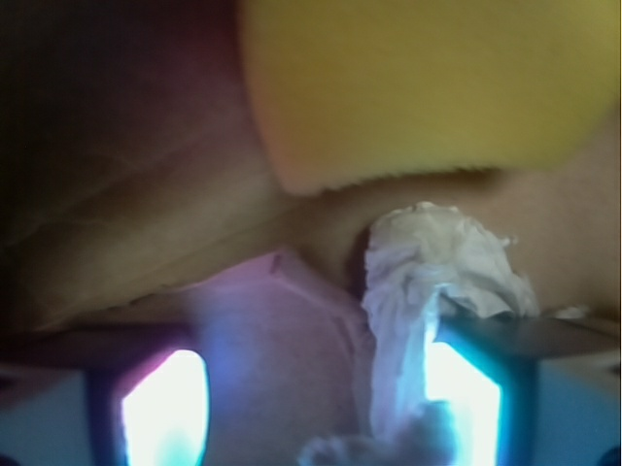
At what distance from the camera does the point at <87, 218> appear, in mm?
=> 74mm.
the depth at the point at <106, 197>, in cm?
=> 7.3cm.
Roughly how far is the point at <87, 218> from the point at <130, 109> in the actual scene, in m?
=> 0.028m.
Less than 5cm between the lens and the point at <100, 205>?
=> No.
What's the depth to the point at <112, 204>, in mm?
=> 74mm.
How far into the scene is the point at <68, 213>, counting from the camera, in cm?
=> 7.4cm.
